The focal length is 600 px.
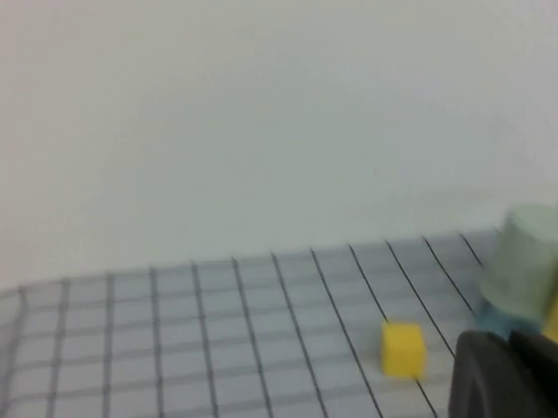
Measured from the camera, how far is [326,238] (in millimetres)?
780

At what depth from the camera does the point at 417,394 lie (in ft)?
1.926

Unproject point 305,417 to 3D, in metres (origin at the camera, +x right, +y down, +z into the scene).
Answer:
(0.025, 0.194, 0.562)

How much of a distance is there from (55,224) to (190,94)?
0.217 meters

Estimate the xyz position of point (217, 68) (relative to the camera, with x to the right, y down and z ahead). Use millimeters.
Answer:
(-63, -146, 631)

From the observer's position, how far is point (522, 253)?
56.9cm

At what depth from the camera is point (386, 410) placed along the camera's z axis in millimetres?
571

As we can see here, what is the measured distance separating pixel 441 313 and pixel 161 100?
386mm

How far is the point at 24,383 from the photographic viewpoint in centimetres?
58.8

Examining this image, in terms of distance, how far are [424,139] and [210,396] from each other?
15.25 inches

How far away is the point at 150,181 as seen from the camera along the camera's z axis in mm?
684

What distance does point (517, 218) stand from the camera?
57.8cm

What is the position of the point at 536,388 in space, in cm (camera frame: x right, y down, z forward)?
(3.8, 2.7, 9.1)

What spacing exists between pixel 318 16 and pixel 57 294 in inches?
16.63

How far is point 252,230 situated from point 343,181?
0.416 feet

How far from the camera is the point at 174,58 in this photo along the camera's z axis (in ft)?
2.026

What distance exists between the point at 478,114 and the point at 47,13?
0.483 metres

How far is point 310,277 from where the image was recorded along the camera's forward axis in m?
0.729
